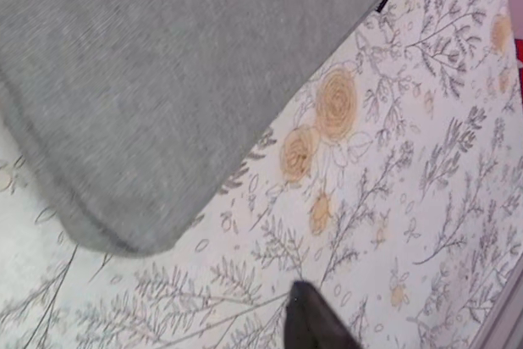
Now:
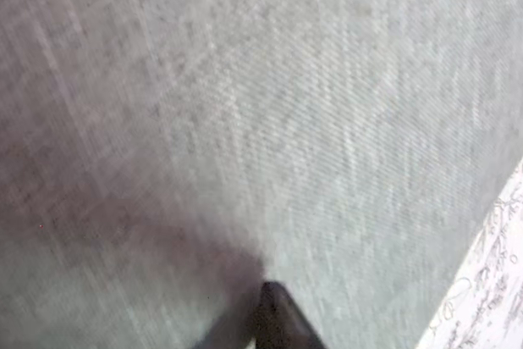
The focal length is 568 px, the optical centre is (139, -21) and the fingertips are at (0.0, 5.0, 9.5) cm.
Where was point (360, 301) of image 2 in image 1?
[202, 70]
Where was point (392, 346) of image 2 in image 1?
[239, 117]
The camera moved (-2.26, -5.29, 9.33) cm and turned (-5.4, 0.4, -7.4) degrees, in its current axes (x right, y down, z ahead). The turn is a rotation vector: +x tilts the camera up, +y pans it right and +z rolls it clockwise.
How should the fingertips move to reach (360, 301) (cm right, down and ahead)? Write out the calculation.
In image 1: (202, 70)
Lens distortion: small
Corrected for the turn = (202, 70) rotated by (5.4, -0.4, 7.4) degrees = (189, 23)
Disparity in y = 23 − 301 = -278 px
Pixels from centre = 23 − (-21) = 44 px
Depth = (focal length × move down − pixels from centre × move ahead) / disparity = (568 × (-5.29) − 44 × 9.33) / (-278) = (-3004.72 − 410.52) / (-278) = -3415.24 / (-278) = 12.3 cm
Right of the camera ≈ 4.8 cm
Down from the camera ≈ 6.5 cm
Offset = (right, down, depth) − fingertips = (4.8, 6.5, 12.3) − (0.0, 5.0, 9.5) = (4.8, 1.5, 2.8) cm
Would the fingertips close on that exact spot? no
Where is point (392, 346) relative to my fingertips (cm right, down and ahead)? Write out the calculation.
In image 1: (239, 117)
Lens distortion: small
Corrected for the turn = (239, 117) rotated by (5.4, -0.4, 7.4) degrees = (218, 73)
Disparity in y = 73 − 346 = -273 px
Pixels from centre = 73 − (-21) = 94 px
Depth = (focal length × move down − pixels from centre × move ahead) / disparity = (568 × (-5.29) − 94 × 9.33) / (-273) = (-3004.72 − 877.02) / (-273) = -3881.74 / (-273) = 14.2 cm
Right of the camera ≈ 6.4 cm
Down from the camera ≈ 8.6 cm
Offset = (right, down, depth) − fingertips = (6.4, 8.6, 14.2) − (0.0, 5.0, 9.5) = (6.4, 3.6, 4.7) cm
Would the fingertips close on that exact spot? no
